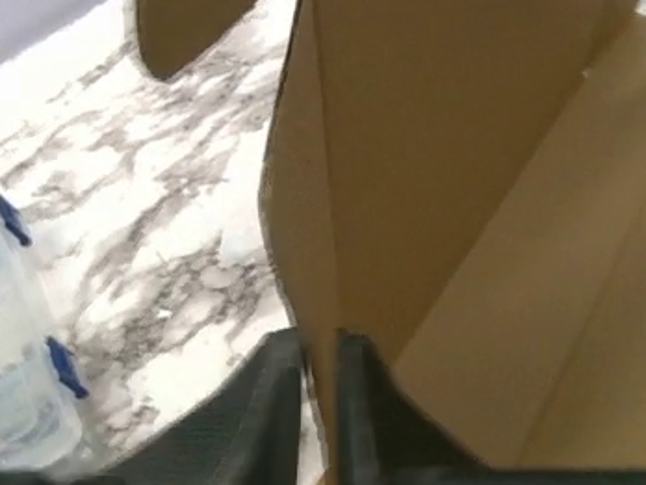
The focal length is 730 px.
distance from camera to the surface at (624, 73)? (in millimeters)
403 millimeters
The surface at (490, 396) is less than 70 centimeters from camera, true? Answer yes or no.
yes
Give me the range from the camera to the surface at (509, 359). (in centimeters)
32.5 centimeters
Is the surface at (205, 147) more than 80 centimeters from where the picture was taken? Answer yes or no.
no
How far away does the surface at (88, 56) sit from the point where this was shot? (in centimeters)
56.5 centimeters
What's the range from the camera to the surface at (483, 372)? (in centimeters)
32.5 centimeters
